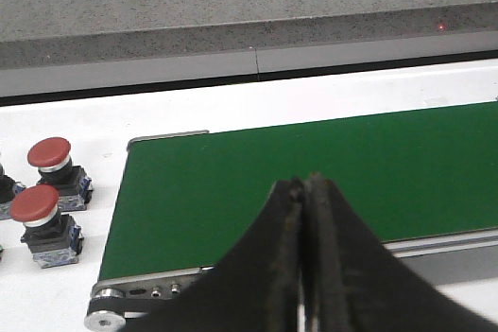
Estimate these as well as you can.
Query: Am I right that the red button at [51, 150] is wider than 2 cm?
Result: Yes
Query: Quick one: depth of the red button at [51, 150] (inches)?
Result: Approx. 17.4 in
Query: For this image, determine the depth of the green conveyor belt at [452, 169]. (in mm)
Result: Approx. 410 mm
